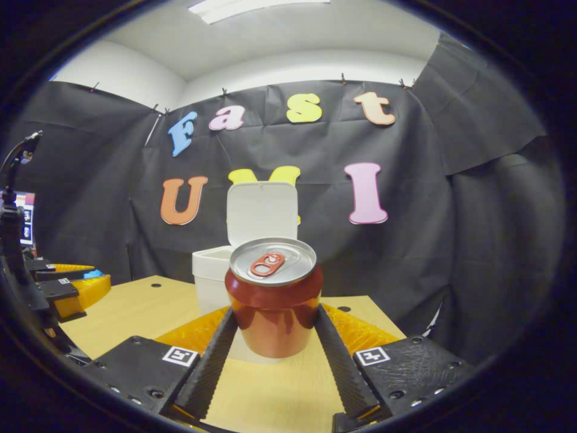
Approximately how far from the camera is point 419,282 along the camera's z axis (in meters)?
0.661

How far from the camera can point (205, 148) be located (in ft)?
3.144

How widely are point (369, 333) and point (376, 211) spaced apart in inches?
28.79

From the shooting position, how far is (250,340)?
0.118 meters

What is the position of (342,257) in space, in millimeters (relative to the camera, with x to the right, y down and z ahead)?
(228, 195, 769)

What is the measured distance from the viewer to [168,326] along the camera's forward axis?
0.399 meters

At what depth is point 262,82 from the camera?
1.007 m

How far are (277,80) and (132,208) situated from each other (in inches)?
53.89

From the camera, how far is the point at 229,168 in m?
0.927

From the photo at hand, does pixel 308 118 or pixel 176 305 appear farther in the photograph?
pixel 308 118

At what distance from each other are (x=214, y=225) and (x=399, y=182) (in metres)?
0.900

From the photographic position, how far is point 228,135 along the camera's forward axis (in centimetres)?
95.2

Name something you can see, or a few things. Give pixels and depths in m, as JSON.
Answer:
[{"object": "red pop can", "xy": [274, 298], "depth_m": 0.099}]

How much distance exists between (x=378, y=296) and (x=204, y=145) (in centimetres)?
126.8

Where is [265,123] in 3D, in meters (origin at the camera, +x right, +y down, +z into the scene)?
(-0.116, -0.580, 0.933)

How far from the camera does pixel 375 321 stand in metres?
0.500

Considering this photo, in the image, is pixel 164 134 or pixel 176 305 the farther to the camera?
pixel 164 134

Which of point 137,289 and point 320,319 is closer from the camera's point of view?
point 320,319
